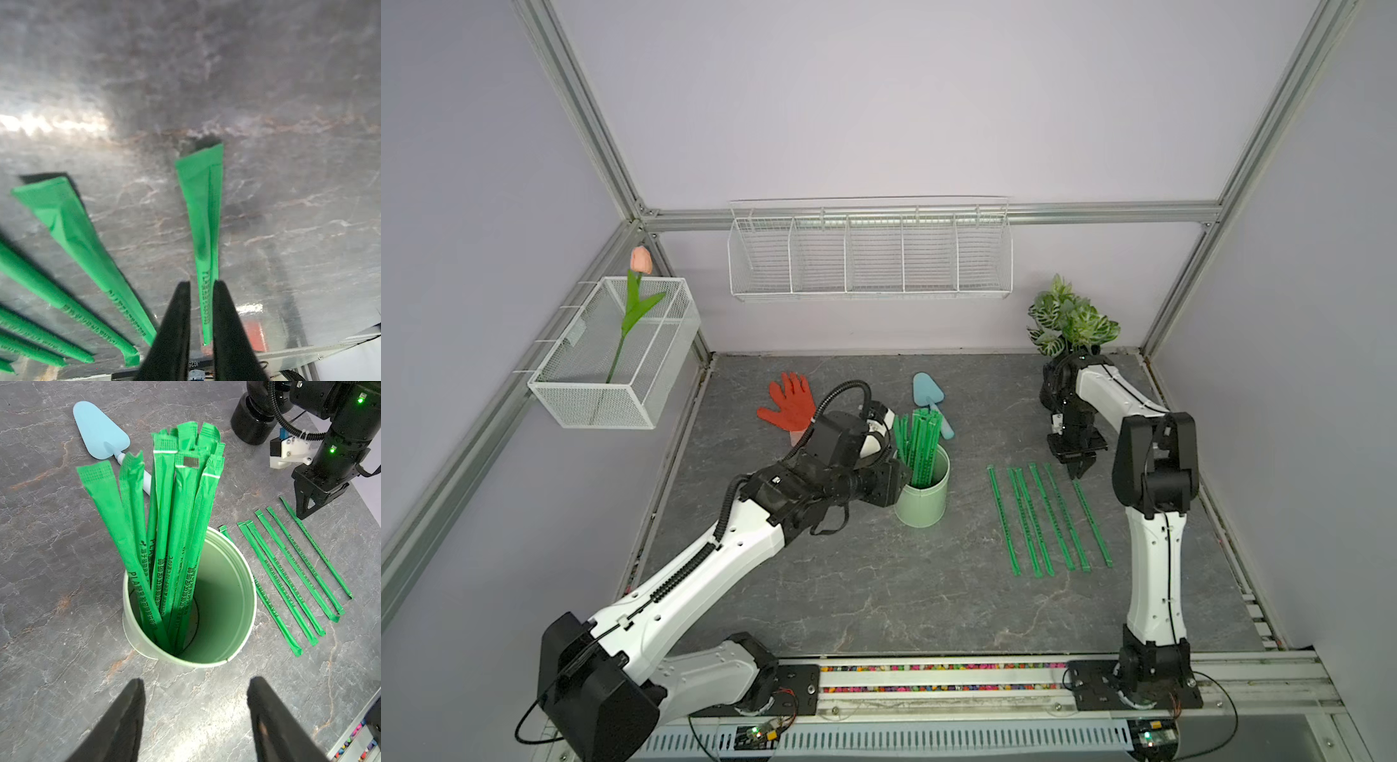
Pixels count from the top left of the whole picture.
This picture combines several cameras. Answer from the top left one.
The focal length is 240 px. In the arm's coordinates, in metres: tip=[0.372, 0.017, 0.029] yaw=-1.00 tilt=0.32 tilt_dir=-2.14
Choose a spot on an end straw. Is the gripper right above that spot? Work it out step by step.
End straw: at (204, 212)
Going straight down, the gripper lands at: (196, 263)
Error right in the image ≈ 0.002 m
Error up in the image ≈ 0.034 m
Image right, in the arm's axes = (cos(yaw), sin(yaw)) = (cos(-1.00), sin(-1.00)) = (0.540, -0.841)
Image up, in the arm's axes = (-sin(yaw), cos(yaw)) = (0.841, 0.540)
Move = error right × image right + error up × image up = 0.002 × (0.540, -0.841) + 0.034 × (0.841, 0.540) = (0.030, 0.017) m
New position = tip + move = (0.372, 0.017) + (0.030, 0.017) = (0.402, 0.034) m
Distance to move = √(0.030² + 0.017²) = 0.034 m
Lined up (within 0.02 m)? 0.034 ≥ 0.02, so no
